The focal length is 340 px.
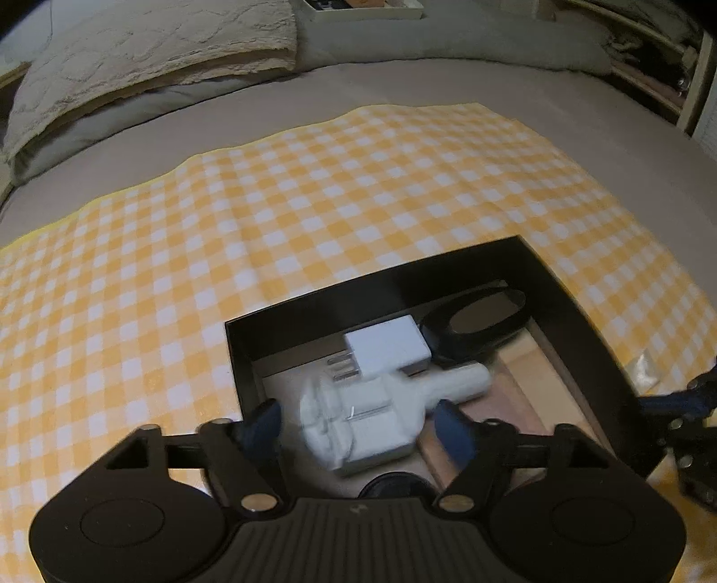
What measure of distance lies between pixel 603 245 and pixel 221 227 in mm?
414

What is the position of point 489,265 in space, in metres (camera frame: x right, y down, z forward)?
(0.092, -0.040, 0.218)

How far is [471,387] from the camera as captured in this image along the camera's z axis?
0.546 feet

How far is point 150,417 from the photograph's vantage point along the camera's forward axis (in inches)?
7.86

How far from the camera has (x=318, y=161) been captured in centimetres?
36.1

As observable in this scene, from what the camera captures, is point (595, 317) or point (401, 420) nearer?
point (401, 420)

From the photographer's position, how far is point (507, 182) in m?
0.351

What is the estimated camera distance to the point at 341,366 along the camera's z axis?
20.7 cm

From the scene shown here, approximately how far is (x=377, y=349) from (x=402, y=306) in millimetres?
37

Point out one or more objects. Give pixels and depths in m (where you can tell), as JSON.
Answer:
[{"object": "quilted pillow", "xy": [148, 50]}, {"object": "grey bed", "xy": [403, 85], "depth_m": 0.538}, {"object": "black box", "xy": [578, 323], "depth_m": 0.176}, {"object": "open closet", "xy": [663, 67]}]

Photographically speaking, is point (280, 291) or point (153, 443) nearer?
point (153, 443)

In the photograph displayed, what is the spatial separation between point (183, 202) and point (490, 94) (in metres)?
0.631

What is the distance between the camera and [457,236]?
29.4cm

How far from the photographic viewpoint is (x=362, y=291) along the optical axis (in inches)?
7.84

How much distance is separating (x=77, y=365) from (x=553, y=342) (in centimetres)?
37.6

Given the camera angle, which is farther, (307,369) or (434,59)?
(434,59)

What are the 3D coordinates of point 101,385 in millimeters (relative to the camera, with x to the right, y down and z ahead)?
(-205, 50, 206)

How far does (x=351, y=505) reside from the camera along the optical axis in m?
0.059
